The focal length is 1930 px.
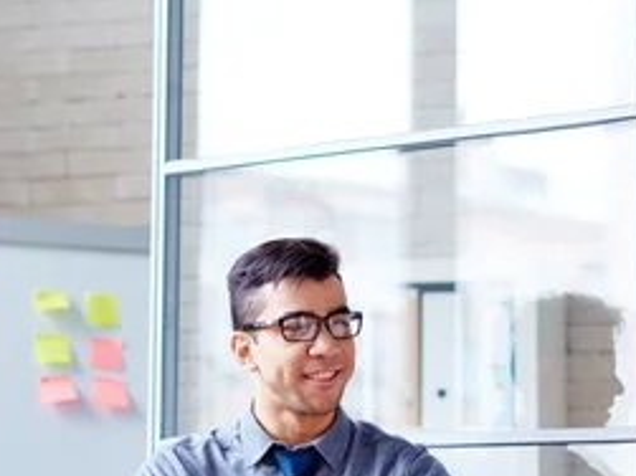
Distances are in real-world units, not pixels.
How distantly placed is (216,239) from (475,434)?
0.65 m

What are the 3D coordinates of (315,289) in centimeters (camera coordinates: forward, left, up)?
(285, 0, -8)

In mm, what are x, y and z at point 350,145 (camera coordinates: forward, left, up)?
(3529, -60, 169)

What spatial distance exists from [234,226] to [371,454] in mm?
962

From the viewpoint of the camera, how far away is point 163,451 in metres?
2.82

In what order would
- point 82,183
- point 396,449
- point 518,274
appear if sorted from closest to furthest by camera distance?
point 396,449
point 518,274
point 82,183

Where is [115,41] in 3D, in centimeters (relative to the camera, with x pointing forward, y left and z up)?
(567, 60, 58)

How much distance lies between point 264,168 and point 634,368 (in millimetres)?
881

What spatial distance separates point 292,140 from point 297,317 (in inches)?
34.1

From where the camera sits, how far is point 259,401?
2.85 meters

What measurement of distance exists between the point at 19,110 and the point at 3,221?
110cm

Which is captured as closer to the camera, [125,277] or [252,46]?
[252,46]

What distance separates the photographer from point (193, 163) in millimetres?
3704

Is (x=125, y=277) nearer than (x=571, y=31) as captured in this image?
No

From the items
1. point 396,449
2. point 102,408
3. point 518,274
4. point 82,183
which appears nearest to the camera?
point 396,449

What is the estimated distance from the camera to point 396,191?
360 centimetres

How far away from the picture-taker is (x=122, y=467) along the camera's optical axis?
4.82 meters

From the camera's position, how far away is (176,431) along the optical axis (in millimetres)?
3671

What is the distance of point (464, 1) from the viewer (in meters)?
3.47

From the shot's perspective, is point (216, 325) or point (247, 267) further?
point (216, 325)

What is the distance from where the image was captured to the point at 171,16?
3771mm

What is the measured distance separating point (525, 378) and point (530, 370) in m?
0.03

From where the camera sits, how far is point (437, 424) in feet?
11.5
